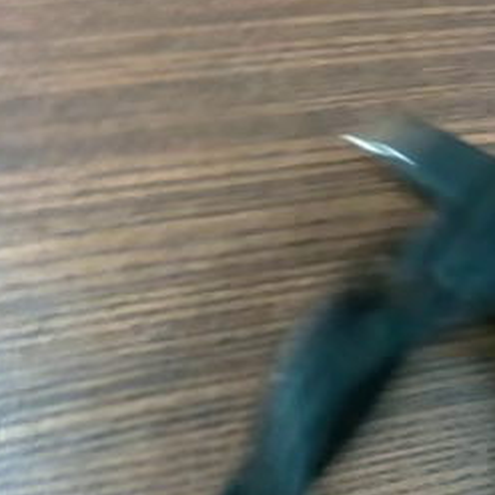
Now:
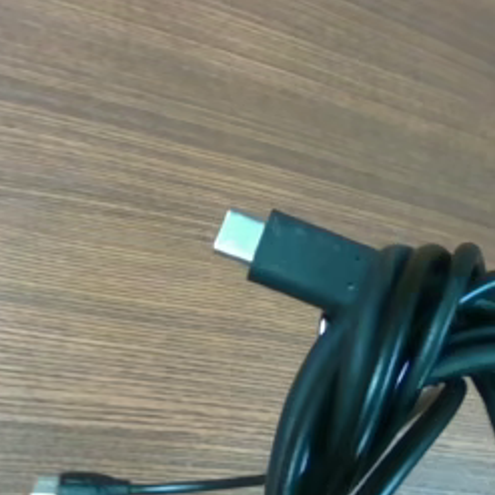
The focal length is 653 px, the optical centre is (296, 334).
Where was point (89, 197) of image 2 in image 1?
[90, 394]
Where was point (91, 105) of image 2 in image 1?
[27, 119]
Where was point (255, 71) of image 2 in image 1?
out of view
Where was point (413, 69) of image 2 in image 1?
out of view
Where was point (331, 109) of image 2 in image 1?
out of view
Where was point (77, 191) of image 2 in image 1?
[53, 389]
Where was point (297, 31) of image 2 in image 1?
out of view
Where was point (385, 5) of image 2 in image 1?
out of view
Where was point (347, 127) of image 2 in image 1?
out of view
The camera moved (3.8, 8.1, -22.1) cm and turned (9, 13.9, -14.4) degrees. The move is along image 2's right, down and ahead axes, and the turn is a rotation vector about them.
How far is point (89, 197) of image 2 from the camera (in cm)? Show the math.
Match in image 1: (90, 394)
Lens distortion: small
Corrected for the turn = (90, 394) rotated by (-9, -13.9, 14.4) degrees = (-133, 430)
Shift in y = 430 - 197 = 233 px
Pixels from centre = 430 - 334 = 96 px
Depth = (focal length * move down - pixels from centre * move ahead) / shift = (653 * 8.1 - 96 * (-22.1)) / 233 = (5289.3 - (-2121.6)) / 233 = 7410.9 / 233 = 31.8 cm
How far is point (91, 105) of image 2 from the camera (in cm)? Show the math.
Match in image 1: (27, 119)
Lens distortion: small
Corrected for the turn = (27, 119) rotated by (-9, -13.9, 14.4) degrees = (-104, 123)
Shift in x = -104 - 91 = -195 px
Pixels from centre = -104 - 296 = -400 px
Depth = (focal length * move right - pixels from centre * move ahead) / shift = (653 * 3.8 - (-400) * (-22.1)) / (-195) = (2481.4 - 8840) / (-195) = -6358.6 / (-195) = 32.6 cm
